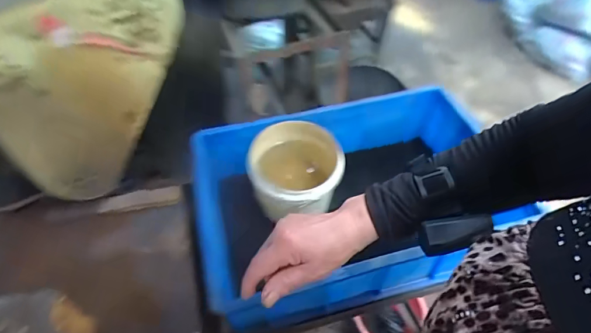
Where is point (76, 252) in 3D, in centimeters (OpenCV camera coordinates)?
(-84.5, 33.2, 142.4)

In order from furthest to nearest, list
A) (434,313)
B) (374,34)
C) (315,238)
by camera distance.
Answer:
(374,34) → (315,238) → (434,313)

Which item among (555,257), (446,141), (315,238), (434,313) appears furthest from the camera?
(446,141)

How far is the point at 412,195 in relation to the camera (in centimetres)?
38.1

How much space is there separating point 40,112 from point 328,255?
3.305 ft

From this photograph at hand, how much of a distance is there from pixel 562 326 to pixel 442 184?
0.202 m

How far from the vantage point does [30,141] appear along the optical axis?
3.526 ft

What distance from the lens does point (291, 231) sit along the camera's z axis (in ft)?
1.219

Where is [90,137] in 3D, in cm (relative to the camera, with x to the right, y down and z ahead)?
(-62.6, -8.8, 112.6)

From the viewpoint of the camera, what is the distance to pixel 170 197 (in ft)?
4.907

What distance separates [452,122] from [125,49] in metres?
0.805

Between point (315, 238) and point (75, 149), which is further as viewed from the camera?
point (75, 149)

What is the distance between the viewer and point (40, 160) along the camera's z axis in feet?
3.725

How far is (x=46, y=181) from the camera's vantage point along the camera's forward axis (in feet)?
4.003

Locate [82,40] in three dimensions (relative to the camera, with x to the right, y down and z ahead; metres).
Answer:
(-0.509, -0.300, 0.881)

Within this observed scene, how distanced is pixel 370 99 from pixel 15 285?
4.618 feet

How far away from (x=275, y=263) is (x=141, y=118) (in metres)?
0.929

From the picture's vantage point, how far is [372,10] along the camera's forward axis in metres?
2.457

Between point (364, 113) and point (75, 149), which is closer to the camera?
point (364, 113)

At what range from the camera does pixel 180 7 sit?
0.933 meters

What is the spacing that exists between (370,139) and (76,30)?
731 millimetres

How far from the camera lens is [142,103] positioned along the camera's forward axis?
1.091 m

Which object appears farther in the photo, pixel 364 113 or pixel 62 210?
pixel 62 210
